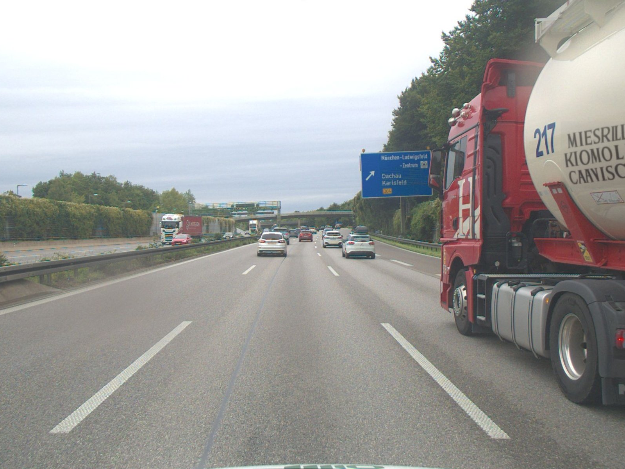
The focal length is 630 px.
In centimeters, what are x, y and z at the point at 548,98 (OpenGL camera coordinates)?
(308, 169, -826)

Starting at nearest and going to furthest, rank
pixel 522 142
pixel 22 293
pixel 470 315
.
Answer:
pixel 522 142, pixel 470 315, pixel 22 293

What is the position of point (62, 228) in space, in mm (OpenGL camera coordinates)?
(-28189, 590, -70708)

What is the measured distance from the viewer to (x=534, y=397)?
606 cm

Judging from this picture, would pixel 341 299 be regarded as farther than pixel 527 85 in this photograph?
Yes

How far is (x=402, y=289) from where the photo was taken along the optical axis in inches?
684

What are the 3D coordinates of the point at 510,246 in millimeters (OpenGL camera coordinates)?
(2608, -147, -8355)

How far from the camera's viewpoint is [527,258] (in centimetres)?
812

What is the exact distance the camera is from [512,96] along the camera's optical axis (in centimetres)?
813

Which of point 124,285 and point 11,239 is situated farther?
point 11,239

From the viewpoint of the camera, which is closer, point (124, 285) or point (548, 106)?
point (548, 106)

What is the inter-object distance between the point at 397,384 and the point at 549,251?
288cm

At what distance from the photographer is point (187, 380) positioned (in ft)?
21.5

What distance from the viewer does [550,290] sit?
22.2 feet

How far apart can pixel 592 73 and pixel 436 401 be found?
3.17 meters

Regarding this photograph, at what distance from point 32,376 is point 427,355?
4.70 m

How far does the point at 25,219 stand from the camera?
61005mm

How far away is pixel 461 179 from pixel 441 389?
14.9 feet

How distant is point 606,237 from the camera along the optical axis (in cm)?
706

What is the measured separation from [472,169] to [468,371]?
357 centimetres

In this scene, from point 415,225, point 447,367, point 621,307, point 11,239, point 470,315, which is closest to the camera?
point 621,307

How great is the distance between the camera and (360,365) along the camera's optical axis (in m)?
7.43

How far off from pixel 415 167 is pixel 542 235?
216 feet
